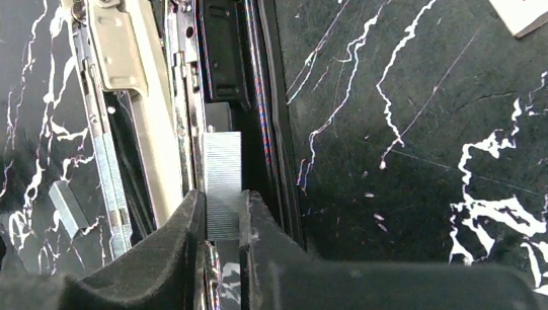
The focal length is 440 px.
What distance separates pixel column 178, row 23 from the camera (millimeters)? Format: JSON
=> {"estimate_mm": 153}
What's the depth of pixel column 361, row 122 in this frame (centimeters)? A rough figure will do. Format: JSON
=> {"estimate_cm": 15}
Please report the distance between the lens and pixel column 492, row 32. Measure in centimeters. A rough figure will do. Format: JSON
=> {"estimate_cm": 12}
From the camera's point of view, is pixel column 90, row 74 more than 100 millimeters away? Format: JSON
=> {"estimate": true}
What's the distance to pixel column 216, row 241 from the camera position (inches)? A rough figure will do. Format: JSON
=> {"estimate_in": 6}
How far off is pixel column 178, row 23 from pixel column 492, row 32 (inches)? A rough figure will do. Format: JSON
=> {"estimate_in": 4}
